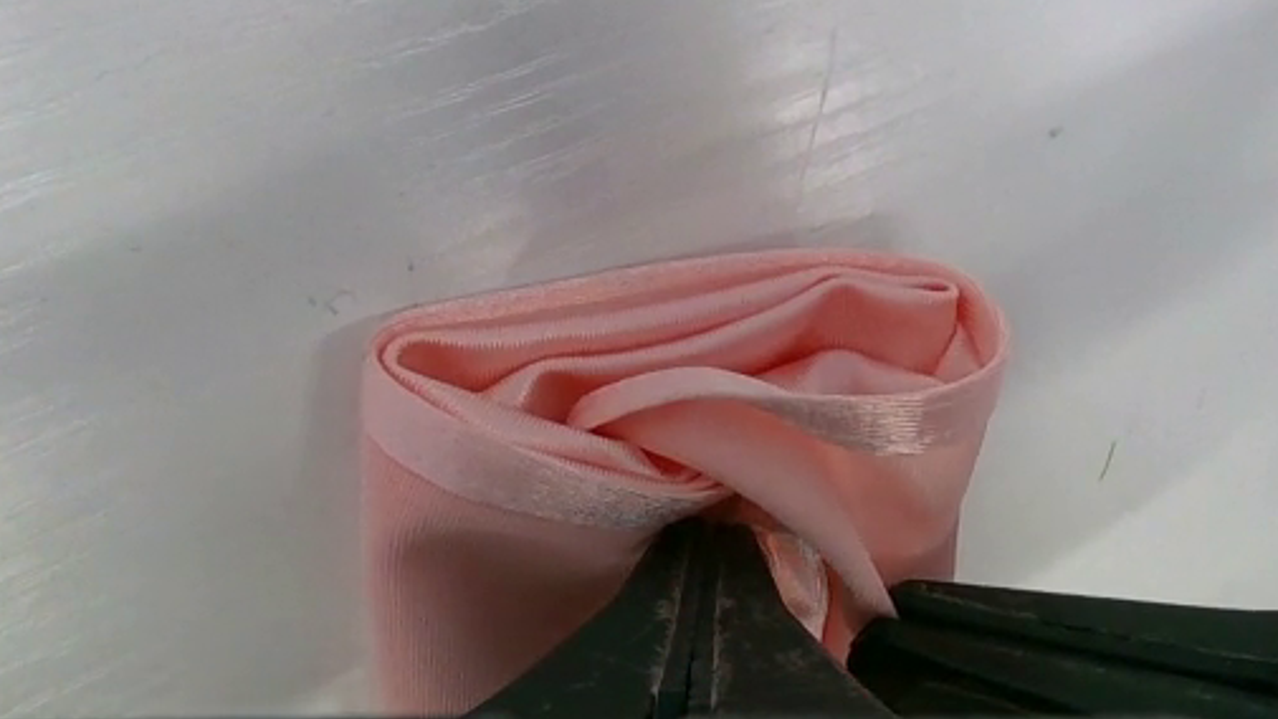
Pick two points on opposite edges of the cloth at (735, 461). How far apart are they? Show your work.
Actual span ≈ 8.0 cm
Opposite edges: (365, 517), (985, 424)
Apparent span = √((985 - 365)² + (517 - 424)²) = 627 px
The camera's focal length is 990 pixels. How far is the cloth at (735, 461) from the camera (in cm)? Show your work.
Distance from the camera = focal length × actual span / apparent span = 990 × 8.0 / 627 = 12.6 cm
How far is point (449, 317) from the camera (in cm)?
11.8
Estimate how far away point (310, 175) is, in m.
0.105
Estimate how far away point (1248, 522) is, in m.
0.245
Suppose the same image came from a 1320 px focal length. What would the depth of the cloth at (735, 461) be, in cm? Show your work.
Distance from the camera = focal length × actual span / apparent span = 1320 × 8.0 / 627 = 16.8 cm
